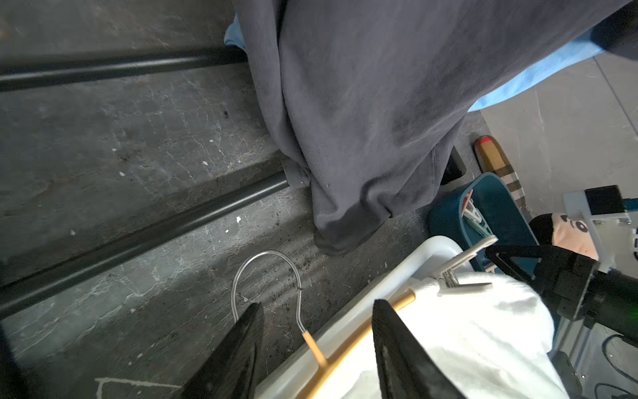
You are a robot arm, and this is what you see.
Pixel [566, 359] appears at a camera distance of 42 cm.
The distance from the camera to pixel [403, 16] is 15 cm.
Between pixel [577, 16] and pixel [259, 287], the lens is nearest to pixel [577, 16].
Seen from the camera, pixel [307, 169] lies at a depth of 24 cm.
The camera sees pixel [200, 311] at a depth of 21 cm.
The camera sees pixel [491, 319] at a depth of 21 cm.
